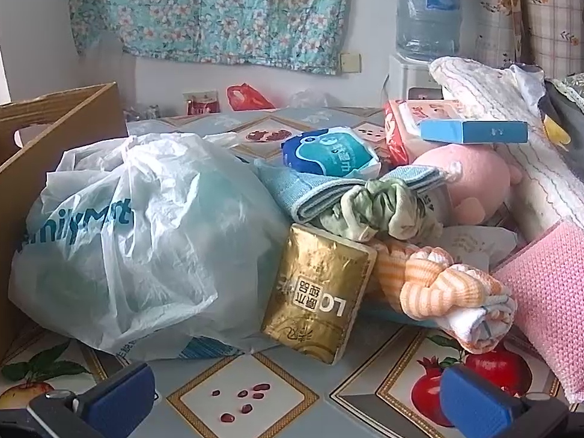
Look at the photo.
- If the camera panned right, would the plastic bag seen at column 154, row 241's distance from the centre of the view grow?
- yes
- If the plastic bag seen at column 154, row 241 were laid flat and centered on top of the fruit-patterned cloth seen at column 421, row 282, would it overhang the edges?
- yes
- If a lid made to fit the plastic bag seen at column 154, row 241 were put over the fruit-patterned cloth seen at column 421, row 282, would it be too small?
- no
